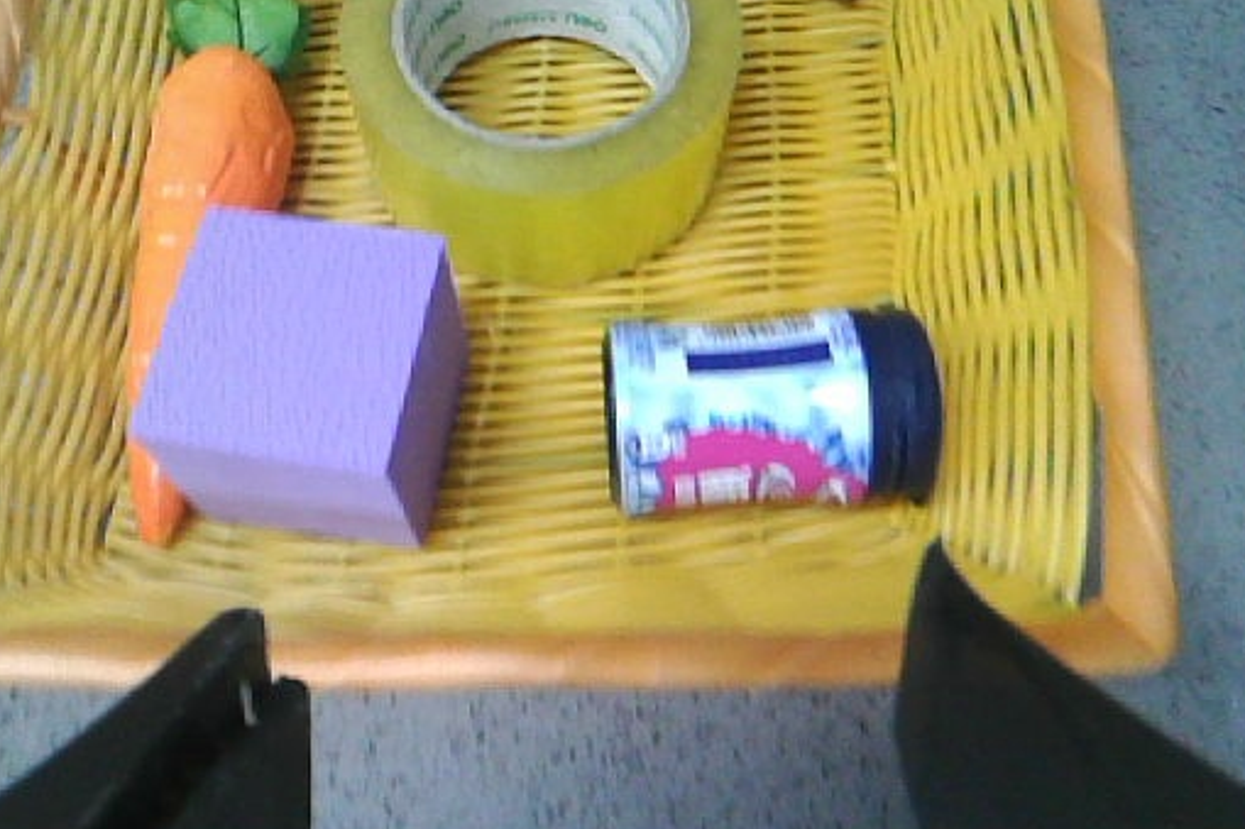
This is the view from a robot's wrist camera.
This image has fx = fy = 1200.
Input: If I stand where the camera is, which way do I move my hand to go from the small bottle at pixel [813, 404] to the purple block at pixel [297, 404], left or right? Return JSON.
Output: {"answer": "left"}
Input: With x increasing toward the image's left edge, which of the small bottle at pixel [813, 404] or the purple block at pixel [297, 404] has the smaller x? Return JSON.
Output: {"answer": "the small bottle"}
